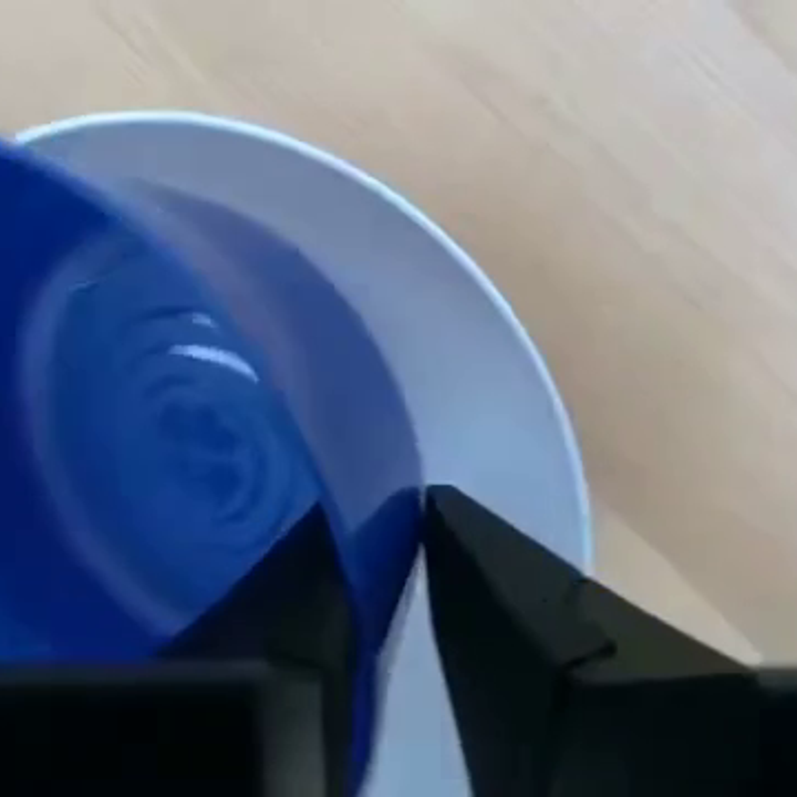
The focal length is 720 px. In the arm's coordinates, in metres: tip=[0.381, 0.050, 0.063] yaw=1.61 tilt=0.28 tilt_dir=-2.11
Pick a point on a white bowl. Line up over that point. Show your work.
White bowl: at (514, 421)
Where the gripper would land: (444, 414)
Gap right in the picture ≈ 0.017 m
Gap up in the picture ≈ -0.001 m
Picture right, in the arm's axes = (cos(yaw), sin(yaw)) = (cos(1.61), sin(1.61)) = (-0.039, 0.999)
Picture up, in the arm's axes = (-sin(yaw), cos(yaw)) = (-0.999, -0.039)
Move = gap right × picture right + gap up × picture up = 0.017 × (-0.039, 0.999) + (-0.001) × (-0.999, -0.039) = (0.000, 0.017) m
New position = tip + move = (0.381, 0.050) + (0.000, 0.017) = (0.381, 0.067) m
Length of the move = √(0.000² + 0.017²) = 0.017 m
Lined up to begin with (within 0.02 m)? 0.017 < 0.02, so yes
